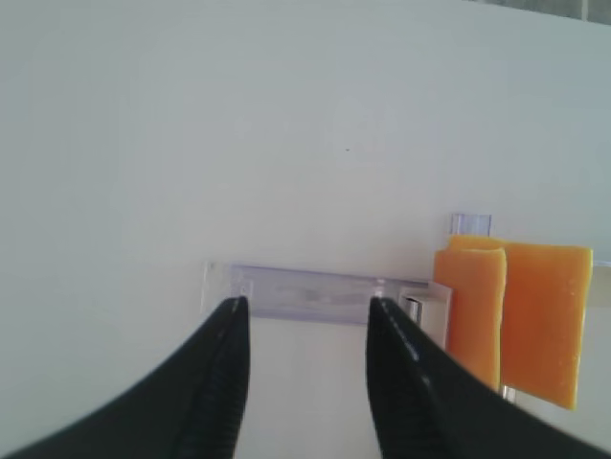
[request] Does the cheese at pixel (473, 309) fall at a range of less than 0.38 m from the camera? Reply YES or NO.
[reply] YES
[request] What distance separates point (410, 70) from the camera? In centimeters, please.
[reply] Depth: 32.9 cm.
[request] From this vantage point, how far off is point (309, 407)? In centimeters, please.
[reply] I'd estimate 33.0 cm.
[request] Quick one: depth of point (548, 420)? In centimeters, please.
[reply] The depth is 34.6 cm.
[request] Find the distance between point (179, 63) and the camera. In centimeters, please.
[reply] It's about 31.7 cm away.
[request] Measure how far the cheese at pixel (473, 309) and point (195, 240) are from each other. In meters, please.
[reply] 0.181 m
